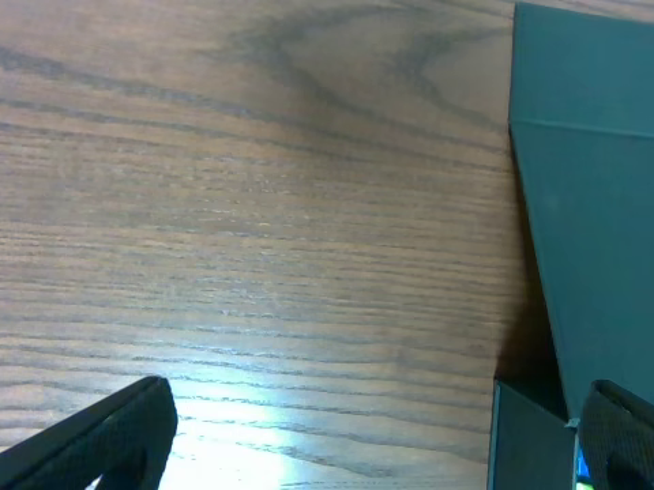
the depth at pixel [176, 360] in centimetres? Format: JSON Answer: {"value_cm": 26}
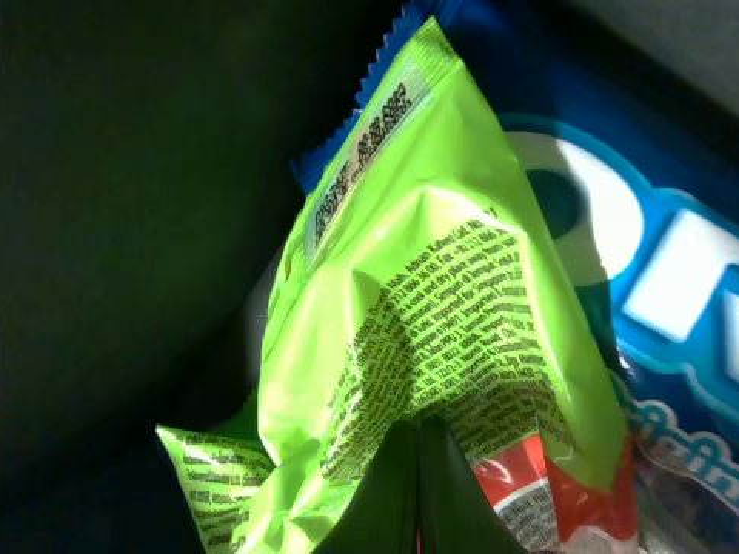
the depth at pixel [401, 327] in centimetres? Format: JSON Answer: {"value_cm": 9}
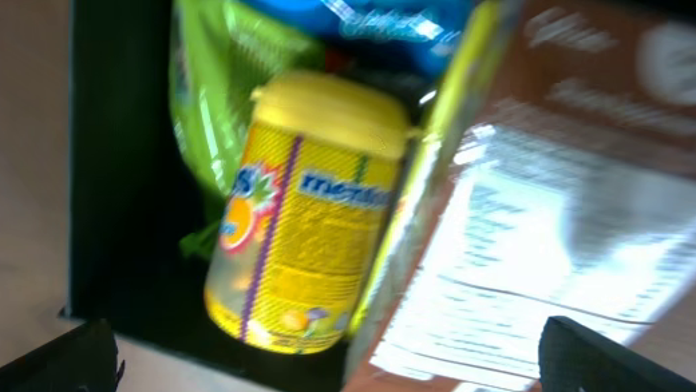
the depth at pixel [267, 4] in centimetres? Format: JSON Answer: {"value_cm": 15}
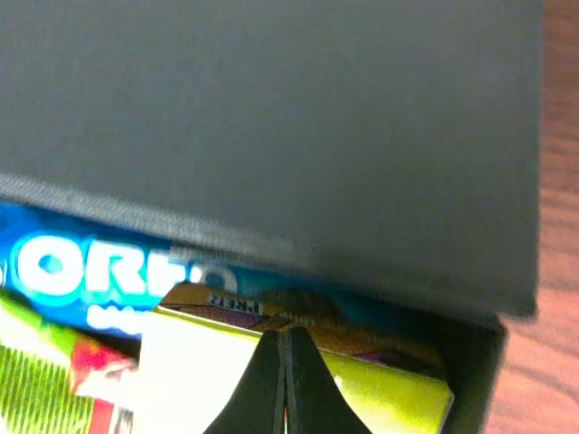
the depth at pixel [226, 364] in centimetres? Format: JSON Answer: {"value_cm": 10}
